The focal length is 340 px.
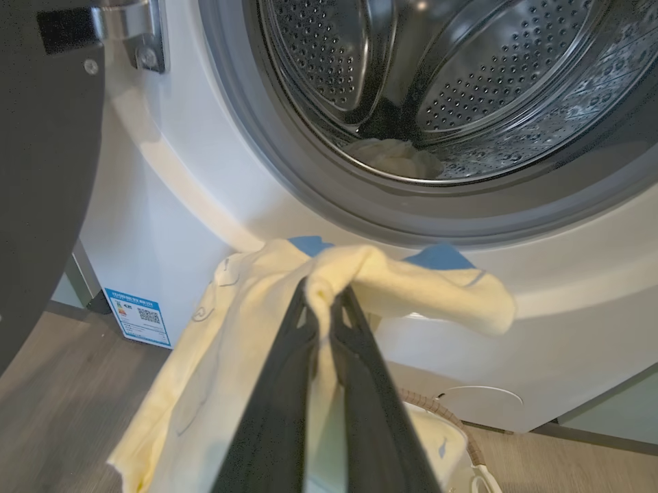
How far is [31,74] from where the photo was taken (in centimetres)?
15.0

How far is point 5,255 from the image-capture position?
0.175 m

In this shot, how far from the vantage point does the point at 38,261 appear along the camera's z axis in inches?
7.80

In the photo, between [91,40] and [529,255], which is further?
[529,255]

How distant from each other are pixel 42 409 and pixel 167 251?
0.310 meters

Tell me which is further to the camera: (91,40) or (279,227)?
(279,227)

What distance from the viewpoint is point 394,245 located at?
302 mm

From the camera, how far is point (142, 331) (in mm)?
451

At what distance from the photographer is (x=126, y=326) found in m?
0.452

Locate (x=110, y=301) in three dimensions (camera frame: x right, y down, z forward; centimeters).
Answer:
(-27.3, 6.9, 41.2)

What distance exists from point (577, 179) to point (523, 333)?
0.157 metres

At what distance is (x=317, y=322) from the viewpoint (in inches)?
3.22

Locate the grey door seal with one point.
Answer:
[314,198]

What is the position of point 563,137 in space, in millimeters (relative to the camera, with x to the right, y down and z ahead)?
(198, -92, 276)

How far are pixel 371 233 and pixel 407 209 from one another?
0.038 metres

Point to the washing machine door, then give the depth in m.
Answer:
(26, 171), 0.168 m

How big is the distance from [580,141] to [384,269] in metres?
0.257

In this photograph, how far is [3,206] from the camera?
16.4 centimetres

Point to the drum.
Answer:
(471,82)

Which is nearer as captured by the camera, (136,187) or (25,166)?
(25,166)
